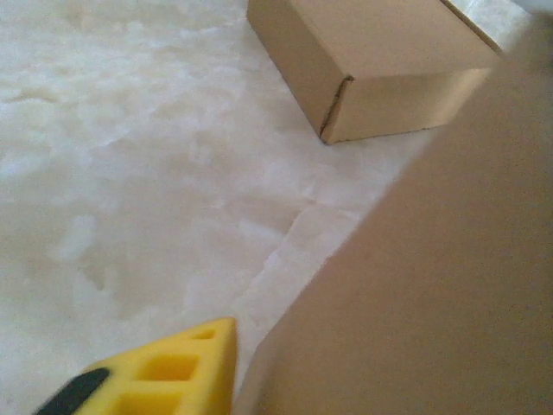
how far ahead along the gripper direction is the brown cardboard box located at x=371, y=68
15.3 centimeters

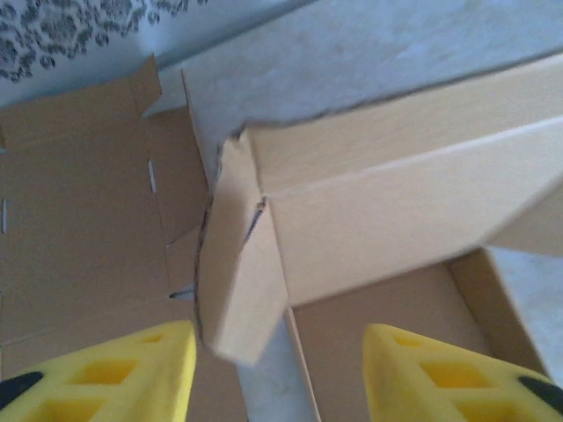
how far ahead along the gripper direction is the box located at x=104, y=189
24.7 centimeters

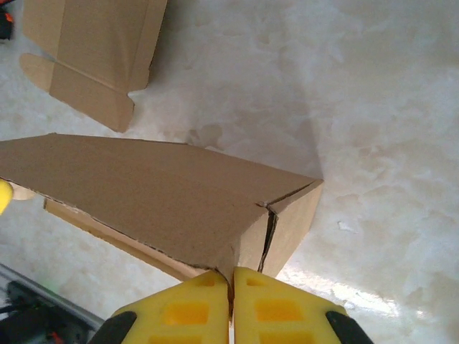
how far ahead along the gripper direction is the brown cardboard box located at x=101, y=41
32.0 centimeters

